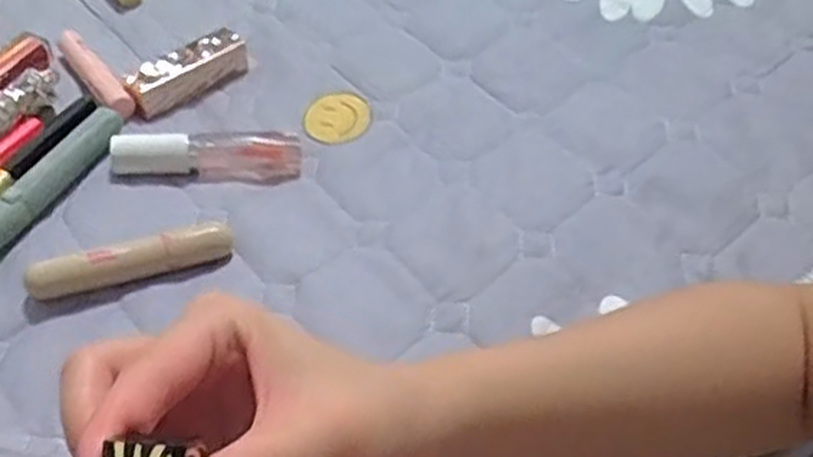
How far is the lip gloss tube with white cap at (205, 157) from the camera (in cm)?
48.2
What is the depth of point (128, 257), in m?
0.424
